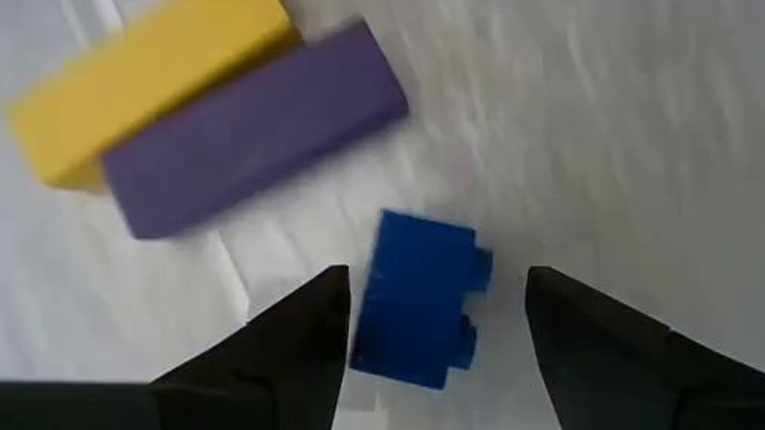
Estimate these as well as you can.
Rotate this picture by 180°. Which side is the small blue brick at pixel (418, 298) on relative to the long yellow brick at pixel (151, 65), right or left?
Left.
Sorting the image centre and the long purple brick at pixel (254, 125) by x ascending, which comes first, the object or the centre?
The object.
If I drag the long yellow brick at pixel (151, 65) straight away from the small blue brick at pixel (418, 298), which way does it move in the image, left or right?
Left.
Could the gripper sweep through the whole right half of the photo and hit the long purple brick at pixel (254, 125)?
No.
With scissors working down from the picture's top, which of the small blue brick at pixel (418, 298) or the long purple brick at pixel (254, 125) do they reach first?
The long purple brick.
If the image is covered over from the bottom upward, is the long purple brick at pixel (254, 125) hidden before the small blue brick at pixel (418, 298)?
No.
